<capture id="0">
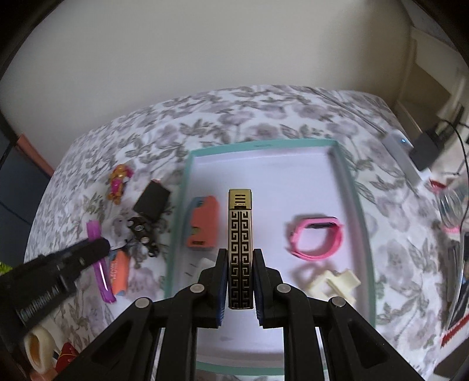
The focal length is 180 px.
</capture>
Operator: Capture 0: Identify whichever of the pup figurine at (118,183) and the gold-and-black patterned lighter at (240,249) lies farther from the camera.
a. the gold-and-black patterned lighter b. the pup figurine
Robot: b
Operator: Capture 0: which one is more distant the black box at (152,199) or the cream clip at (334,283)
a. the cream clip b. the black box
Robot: b
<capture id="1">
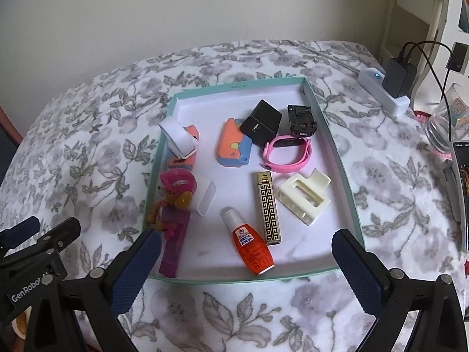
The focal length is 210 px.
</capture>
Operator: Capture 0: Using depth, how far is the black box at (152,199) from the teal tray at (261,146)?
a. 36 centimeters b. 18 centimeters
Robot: b
